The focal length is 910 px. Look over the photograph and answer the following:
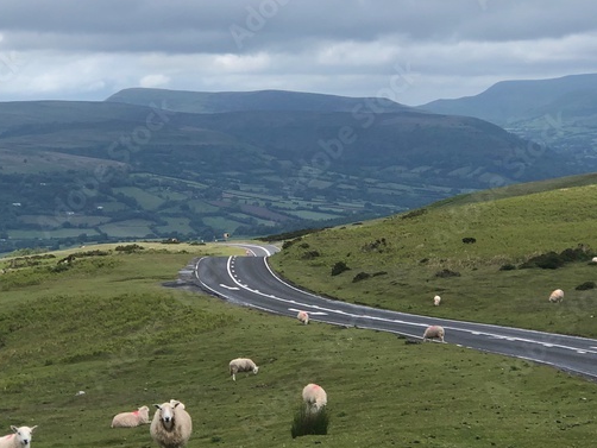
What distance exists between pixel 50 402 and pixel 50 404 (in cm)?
60

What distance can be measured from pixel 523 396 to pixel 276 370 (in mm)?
13406

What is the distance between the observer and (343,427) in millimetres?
32266

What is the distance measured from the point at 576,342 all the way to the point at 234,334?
19.9 m

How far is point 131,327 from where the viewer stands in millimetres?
62491

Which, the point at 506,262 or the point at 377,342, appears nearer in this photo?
the point at 377,342

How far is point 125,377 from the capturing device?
4892cm

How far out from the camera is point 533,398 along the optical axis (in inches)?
1443

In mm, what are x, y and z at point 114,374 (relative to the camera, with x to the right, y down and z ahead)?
(-10147, 8355, 49795)

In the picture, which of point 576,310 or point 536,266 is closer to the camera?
point 576,310

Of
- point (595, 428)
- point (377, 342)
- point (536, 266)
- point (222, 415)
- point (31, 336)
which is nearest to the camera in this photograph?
point (595, 428)

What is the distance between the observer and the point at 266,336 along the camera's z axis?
55014mm

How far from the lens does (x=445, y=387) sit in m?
38.5

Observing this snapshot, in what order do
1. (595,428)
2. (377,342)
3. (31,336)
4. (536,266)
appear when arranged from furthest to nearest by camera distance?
(536,266)
(31,336)
(377,342)
(595,428)

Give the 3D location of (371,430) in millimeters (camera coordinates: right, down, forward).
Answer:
(2409, 6923, 30933)

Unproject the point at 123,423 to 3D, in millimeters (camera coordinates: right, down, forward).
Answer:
(-6988, 7967, 35958)

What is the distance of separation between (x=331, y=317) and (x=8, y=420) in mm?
29244

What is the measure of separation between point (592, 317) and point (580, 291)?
642cm

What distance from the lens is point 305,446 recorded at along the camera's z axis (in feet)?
93.0

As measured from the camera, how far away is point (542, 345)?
50.7 meters

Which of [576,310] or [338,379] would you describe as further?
[576,310]

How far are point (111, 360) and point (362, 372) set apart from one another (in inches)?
693

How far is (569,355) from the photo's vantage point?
46729 mm
